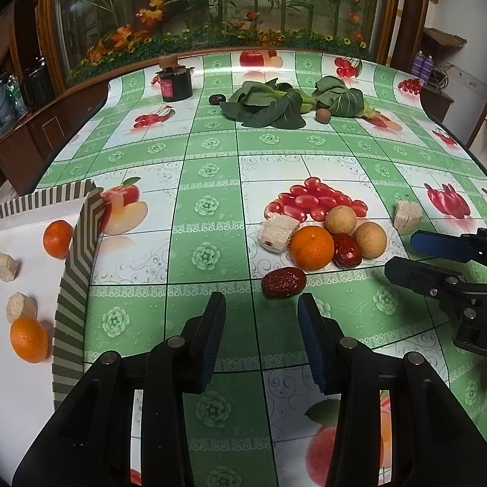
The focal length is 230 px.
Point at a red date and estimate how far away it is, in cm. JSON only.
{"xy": [284, 282], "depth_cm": 13.9}
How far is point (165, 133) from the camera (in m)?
0.260
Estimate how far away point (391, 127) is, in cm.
31.9
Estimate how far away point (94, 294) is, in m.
0.139
